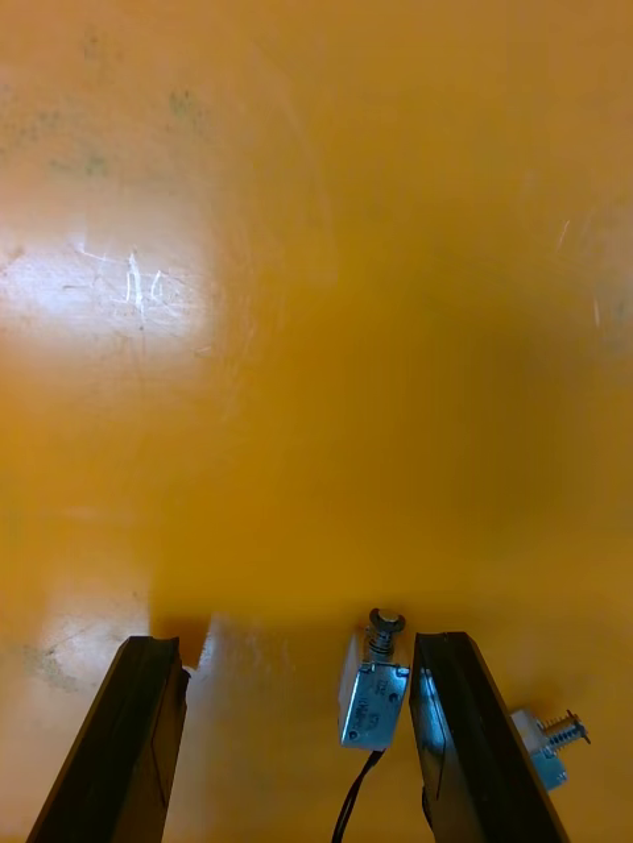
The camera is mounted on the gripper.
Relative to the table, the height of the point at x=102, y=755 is 0.034 metres.
